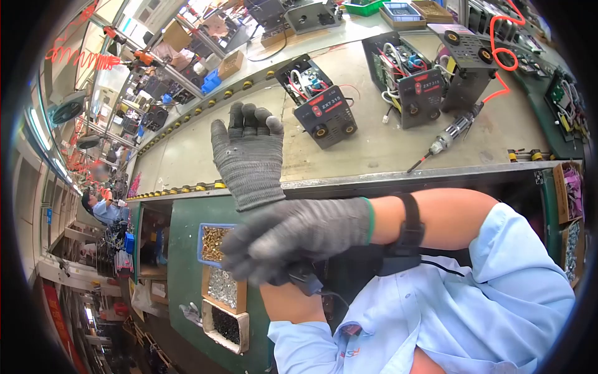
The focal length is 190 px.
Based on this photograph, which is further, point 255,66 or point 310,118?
point 255,66

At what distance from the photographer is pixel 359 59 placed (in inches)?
22.11

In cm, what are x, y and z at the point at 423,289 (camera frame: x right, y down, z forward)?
(19.9, 17.2, 24.3)

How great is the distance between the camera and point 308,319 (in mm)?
258

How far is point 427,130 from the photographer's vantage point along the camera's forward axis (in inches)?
16.15

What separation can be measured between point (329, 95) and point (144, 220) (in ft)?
9.080

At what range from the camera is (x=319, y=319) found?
0.275m

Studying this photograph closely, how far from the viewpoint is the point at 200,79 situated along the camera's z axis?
0.993 metres

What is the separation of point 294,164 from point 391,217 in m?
0.380

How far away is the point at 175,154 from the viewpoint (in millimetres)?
1093

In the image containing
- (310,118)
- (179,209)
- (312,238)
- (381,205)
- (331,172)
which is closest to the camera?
(312,238)

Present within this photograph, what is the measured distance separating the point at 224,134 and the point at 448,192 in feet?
1.037

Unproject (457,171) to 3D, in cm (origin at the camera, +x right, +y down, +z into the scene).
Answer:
(36.1, -3.9, 34.6)

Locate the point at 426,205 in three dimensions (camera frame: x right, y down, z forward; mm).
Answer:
(151, 22, 204)

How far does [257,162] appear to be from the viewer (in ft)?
0.777

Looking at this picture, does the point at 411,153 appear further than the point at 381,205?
Yes

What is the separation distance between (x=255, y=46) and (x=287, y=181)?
102.1 centimetres

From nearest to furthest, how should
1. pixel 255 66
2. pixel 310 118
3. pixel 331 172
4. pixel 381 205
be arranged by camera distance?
pixel 381 205, pixel 310 118, pixel 331 172, pixel 255 66

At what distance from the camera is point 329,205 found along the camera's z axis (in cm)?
21.1

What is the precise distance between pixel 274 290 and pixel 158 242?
5.705 ft

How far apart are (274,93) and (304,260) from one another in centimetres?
76.2

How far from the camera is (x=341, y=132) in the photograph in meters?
0.470

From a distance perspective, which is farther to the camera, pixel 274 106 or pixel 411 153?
pixel 274 106
